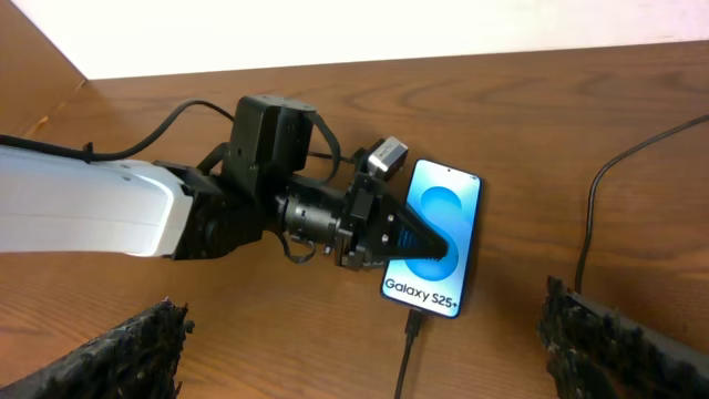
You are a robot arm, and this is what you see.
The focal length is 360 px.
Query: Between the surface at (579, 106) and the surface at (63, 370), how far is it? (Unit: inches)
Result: Around 21.3 inches
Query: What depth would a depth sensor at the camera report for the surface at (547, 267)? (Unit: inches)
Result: Around 13.7 inches
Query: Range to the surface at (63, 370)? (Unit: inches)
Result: Around 2.5 inches
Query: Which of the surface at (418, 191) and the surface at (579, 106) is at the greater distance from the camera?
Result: The surface at (579, 106)
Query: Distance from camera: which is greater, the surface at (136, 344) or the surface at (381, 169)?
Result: The surface at (381, 169)
